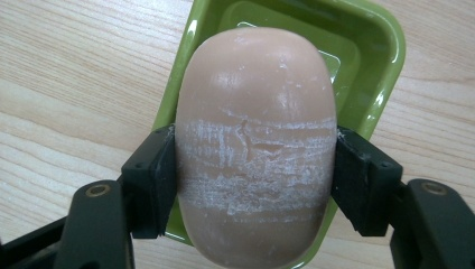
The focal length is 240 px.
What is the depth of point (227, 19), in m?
0.127
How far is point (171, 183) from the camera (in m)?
0.078
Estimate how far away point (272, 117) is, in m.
0.067
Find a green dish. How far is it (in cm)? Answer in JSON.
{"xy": [353, 30], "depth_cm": 11.6}
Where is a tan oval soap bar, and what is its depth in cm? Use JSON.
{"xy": [255, 131], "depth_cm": 6.7}
